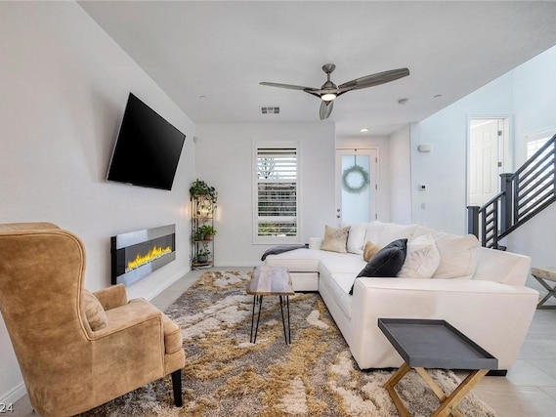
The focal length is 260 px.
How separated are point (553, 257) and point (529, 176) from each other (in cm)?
162

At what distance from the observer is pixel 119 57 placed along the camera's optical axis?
8.01 feet

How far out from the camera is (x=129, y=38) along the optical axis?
2.31m

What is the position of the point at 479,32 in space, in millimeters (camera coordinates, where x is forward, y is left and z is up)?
(2391, -1781, 1564)

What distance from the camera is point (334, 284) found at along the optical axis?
8.03 feet

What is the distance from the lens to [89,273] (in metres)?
2.02

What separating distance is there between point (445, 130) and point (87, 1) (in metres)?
5.85

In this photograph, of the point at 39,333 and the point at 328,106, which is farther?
the point at 328,106

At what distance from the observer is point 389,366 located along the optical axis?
1.77m

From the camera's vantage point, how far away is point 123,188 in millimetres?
2526

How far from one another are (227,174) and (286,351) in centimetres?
358

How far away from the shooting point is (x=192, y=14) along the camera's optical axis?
6.63 feet

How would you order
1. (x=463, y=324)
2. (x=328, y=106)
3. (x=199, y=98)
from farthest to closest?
(x=199, y=98)
(x=328, y=106)
(x=463, y=324)

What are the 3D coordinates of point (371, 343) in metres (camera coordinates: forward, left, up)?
(1.71, -0.60, -0.88)

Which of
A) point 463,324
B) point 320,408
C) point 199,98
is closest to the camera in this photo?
point 320,408

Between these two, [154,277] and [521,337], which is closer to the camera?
[521,337]

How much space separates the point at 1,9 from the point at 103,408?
2275mm

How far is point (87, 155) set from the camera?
2027 mm

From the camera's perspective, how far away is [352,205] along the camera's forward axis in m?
6.23

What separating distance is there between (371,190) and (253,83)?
13.3 ft

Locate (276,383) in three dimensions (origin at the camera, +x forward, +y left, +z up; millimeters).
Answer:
(1621, 16, -1093)

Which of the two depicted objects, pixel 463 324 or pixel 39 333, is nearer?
pixel 39 333

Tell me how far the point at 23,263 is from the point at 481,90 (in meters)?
7.11
